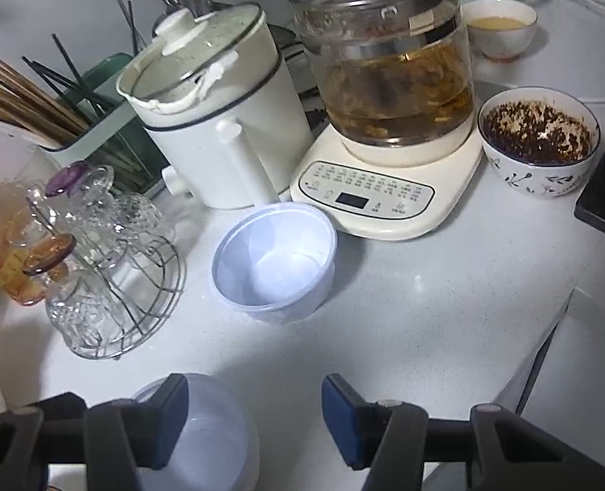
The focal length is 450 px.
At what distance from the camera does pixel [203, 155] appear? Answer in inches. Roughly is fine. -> about 17 in
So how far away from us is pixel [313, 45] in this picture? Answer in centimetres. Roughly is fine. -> about 36 cm
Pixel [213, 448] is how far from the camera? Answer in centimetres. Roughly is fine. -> about 33 cm
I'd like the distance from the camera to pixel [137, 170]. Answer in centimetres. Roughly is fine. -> about 56 cm
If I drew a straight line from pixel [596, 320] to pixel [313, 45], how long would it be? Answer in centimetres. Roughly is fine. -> about 34 cm
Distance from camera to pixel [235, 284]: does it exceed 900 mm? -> nope
